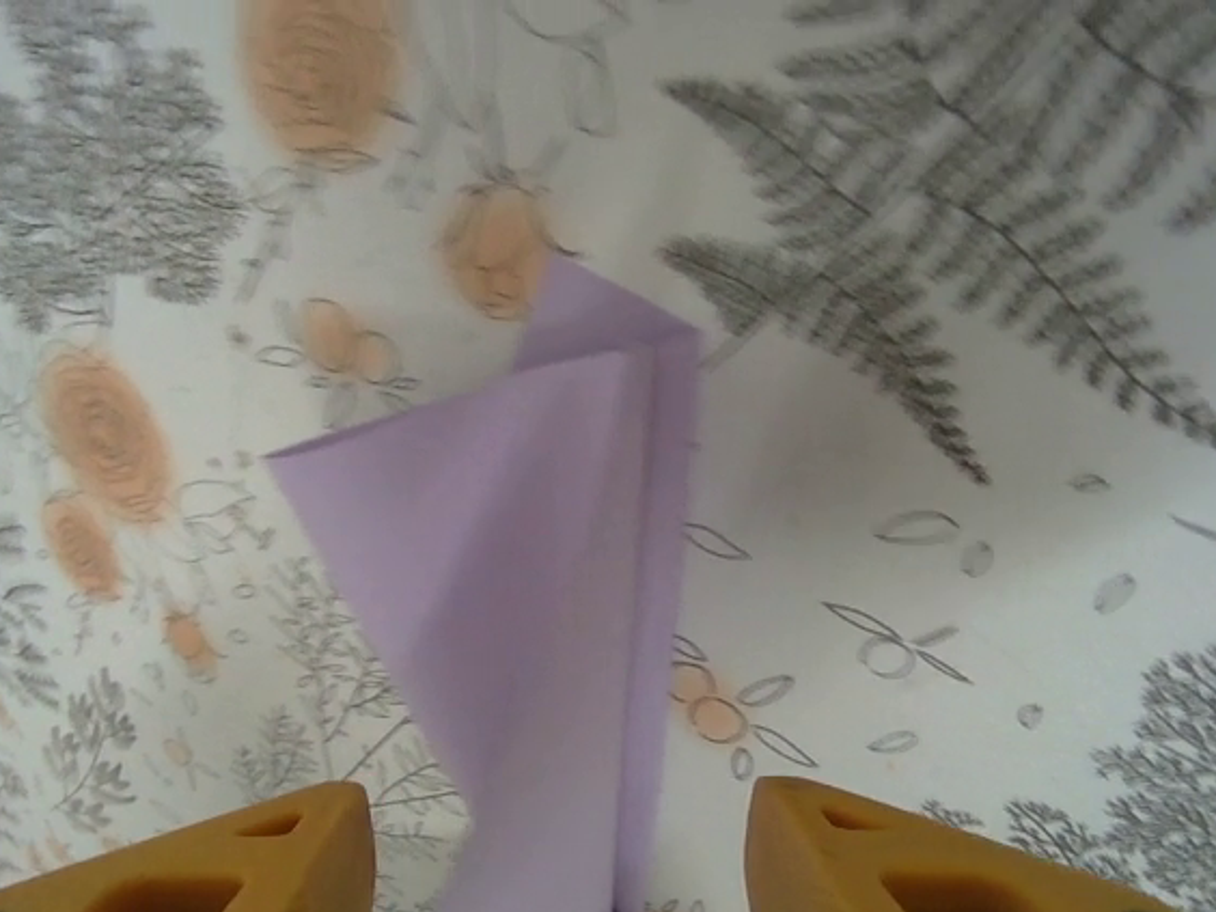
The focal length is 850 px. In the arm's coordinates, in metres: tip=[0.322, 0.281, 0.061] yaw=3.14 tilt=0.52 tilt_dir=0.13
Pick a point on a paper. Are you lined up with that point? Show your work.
Paper: at (494, 527)
Spot straight below the gripper: (718, 599)
Error right in the image ~ -0.038 m
Error up in the image ~ 0.004 m
Image right, in the arm's axes = (cos(yaw), sin(yaw)) = (cos(3.14), sin(3.14)) = (-1.000, 0.002)
Image up, in the arm's axes = (-sin(yaw), cos(yaw)) = (-0.002, -1.000)
Move = error right * image right + error up * image up = -0.038 * (-1.000, 0.002) + 0.004 * (-0.002, -1.000) = (0.038, -0.004) m
New position = tip + move = (0.322, 0.281) + (0.038, -0.004) = (0.360, 0.277) m
Distance to move = sqrt(0.038**2 + (-0.004)**2) = 0.038 m
Lined up (within 0.02 m)? 0.038 >= 0.02, so no
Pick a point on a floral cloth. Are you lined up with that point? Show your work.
Floral cloth: at (182, 238)
Spot straight below the gripper: (718, 599)
Error right in the image ~ -0.104 m
Error up in the image ~ 0.044 m
Image right, in the arm's axes = (cos(yaw), sin(yaw)) = (cos(3.14), sin(3.14)) = (-1.000, 0.002)
Image up, in the arm's axes = (-sin(yaw), cos(yaw)) = (-0.002, -1.000)
Move = error right * image right + error up * image up = -0.104 * (-1.000, 0.002) + 0.044 * (-0.002, -1.000) = (0.104, -0.044) m
New position = tip + move = (0.322, 0.281) + (0.104, -0.044) = (0.426, 0.237) m
Distance to move = sqrt(0.104**2 + (-0.044)**2) = 0.113 m
Lined up (within 0.02 m)? 0.113 >= 0.02, so no
